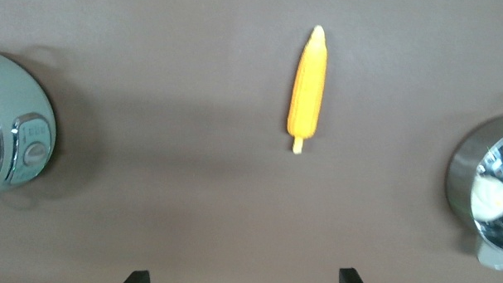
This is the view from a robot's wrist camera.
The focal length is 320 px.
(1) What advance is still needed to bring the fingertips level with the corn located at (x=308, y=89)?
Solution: About 0.367 m
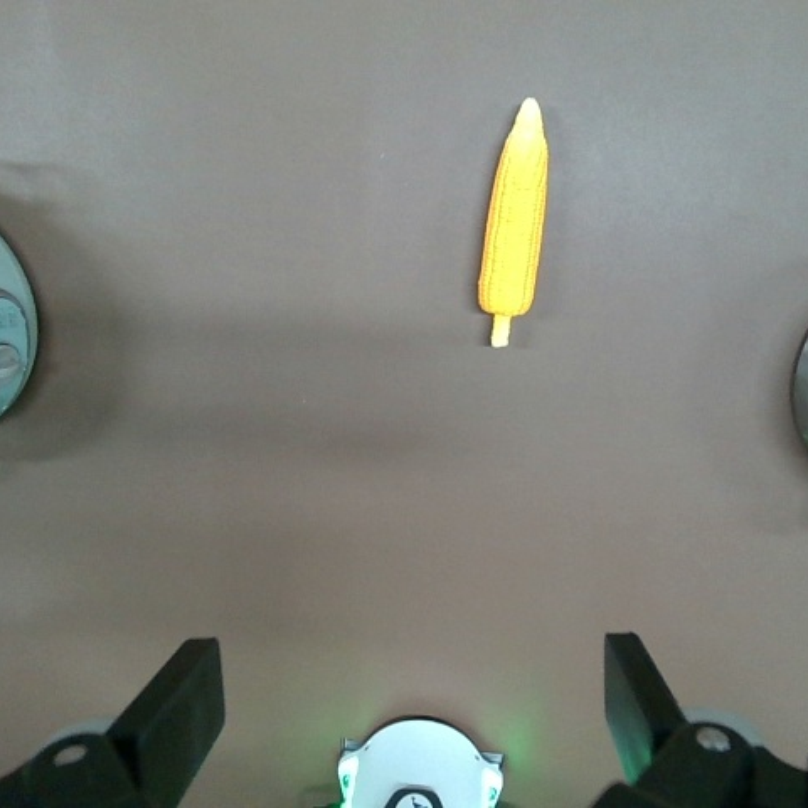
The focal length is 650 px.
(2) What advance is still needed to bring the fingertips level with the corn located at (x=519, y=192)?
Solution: About 0.400 m
